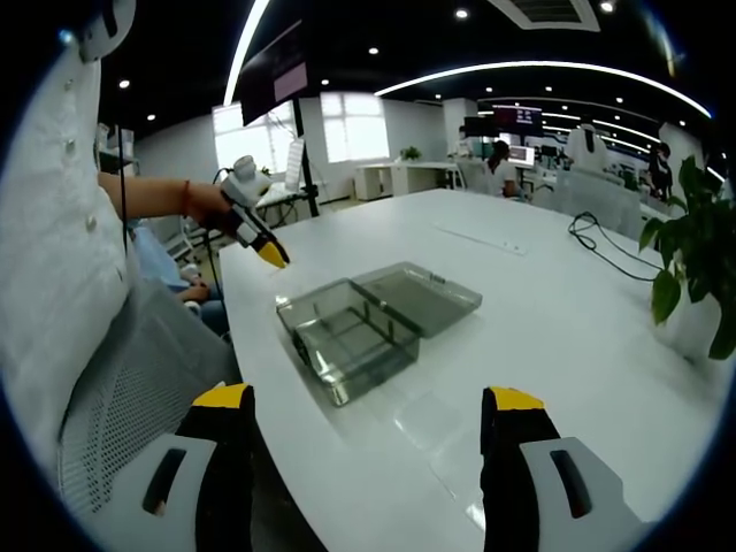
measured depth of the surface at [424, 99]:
5.01 m
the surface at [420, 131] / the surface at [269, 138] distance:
3.88 m
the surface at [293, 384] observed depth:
0.25 m
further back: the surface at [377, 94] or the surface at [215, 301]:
The surface at [377, 94]
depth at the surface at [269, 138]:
4.06 m
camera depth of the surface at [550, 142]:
4.15 m
